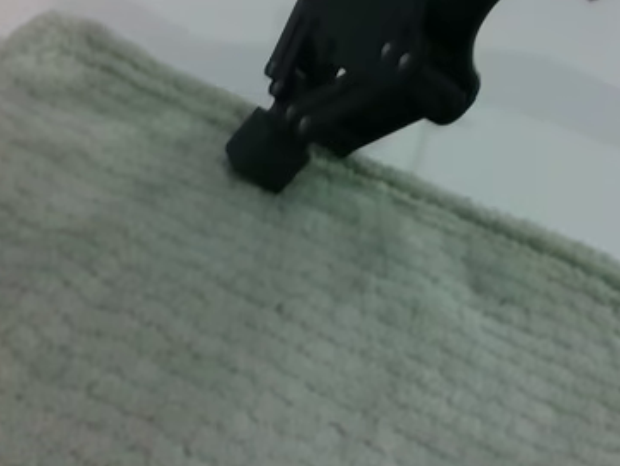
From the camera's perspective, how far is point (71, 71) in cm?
36.5

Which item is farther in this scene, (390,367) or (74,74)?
(74,74)

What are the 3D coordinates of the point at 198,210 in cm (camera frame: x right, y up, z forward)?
(-3.4, 0.7, 32.0)

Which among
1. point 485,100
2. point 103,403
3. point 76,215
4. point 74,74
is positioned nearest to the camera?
point 103,403

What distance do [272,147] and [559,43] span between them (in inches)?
9.37

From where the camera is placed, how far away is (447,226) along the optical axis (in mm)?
349

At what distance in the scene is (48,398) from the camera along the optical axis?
0.247 m

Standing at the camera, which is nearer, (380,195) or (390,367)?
(390,367)

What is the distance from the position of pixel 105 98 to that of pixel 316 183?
3.07 inches

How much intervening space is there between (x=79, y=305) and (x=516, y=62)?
272 mm

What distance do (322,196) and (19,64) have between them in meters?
0.115

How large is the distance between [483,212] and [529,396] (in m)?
0.083

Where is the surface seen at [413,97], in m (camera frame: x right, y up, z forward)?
(0.028, 0.037, 0.283)

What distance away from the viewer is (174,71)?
1.249 feet

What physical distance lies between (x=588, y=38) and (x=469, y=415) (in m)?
0.301

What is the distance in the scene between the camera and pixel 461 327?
30.8 cm

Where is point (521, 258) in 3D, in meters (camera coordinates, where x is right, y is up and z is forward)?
(0.070, -0.008, 0.345)

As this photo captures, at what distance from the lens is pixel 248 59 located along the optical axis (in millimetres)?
411

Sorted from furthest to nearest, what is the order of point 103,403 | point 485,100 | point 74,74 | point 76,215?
point 485,100, point 74,74, point 76,215, point 103,403

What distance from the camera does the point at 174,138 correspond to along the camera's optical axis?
347mm

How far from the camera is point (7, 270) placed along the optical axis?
0.908 feet

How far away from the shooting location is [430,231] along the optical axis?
0.344m

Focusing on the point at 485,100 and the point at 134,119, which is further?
the point at 485,100
